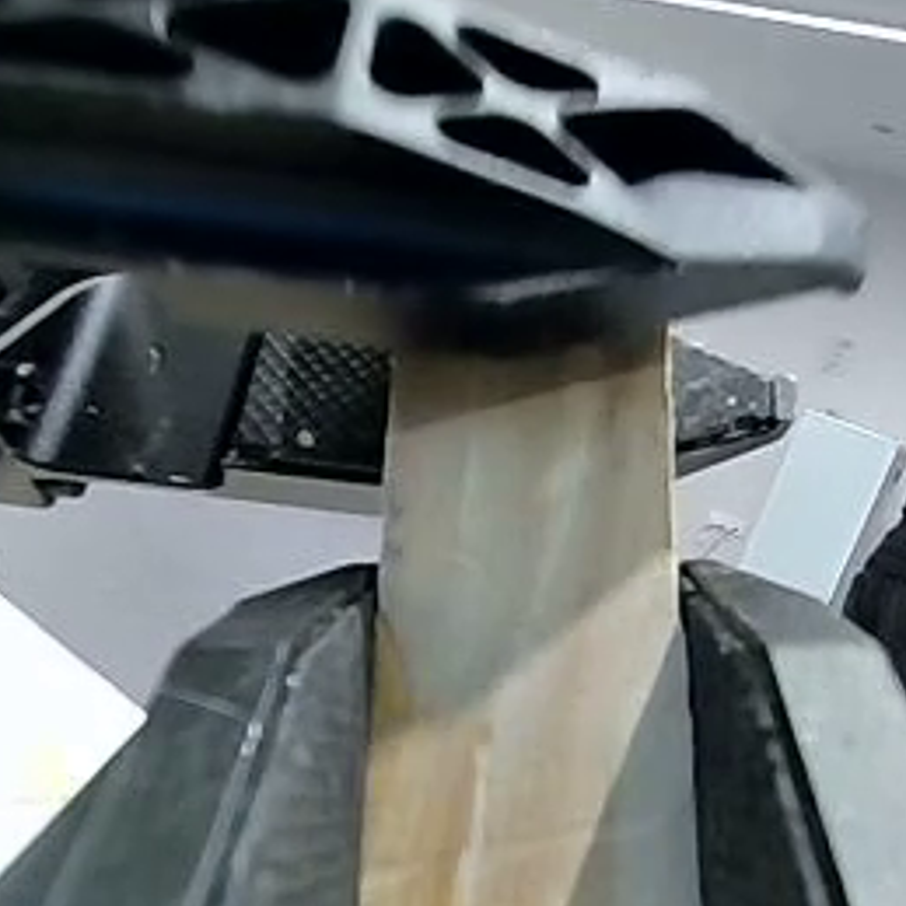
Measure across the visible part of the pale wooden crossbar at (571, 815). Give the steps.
Real size ≈ 2.7 cm
Edge pixels: (369, 815), (687, 815)
Size in pixels = 687 − 369 = 318 px
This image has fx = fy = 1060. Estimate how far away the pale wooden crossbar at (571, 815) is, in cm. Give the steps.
Depth = focal length × real size / size in pixels = 1060 × 2.7 / 318 = 9.0 cm
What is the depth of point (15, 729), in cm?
57.7
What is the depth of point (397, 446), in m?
0.10
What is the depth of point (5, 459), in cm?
13.2
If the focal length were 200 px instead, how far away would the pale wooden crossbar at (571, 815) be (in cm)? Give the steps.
Depth = focal length × real size / size in pixels = 200 × 2.7 / 318 = 1.7 cm
